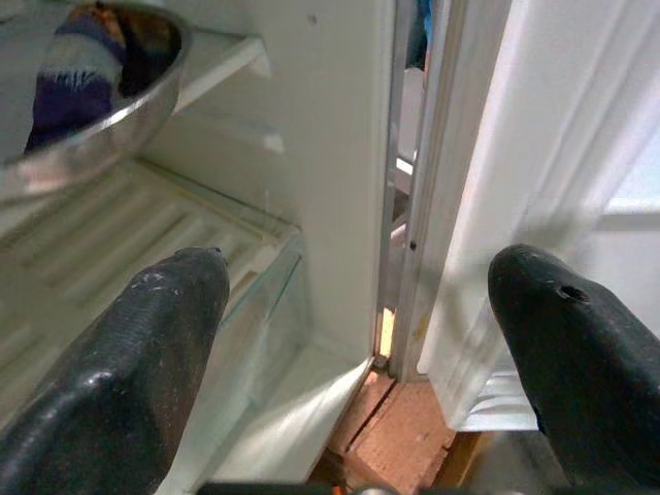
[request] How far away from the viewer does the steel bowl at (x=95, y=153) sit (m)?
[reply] 0.174
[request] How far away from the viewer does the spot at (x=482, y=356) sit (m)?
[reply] 0.330
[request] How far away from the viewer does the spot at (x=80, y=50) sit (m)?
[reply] 0.188
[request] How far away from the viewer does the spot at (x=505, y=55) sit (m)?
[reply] 0.199
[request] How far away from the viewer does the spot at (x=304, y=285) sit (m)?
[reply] 0.478
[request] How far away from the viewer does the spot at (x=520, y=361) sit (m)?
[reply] 0.088
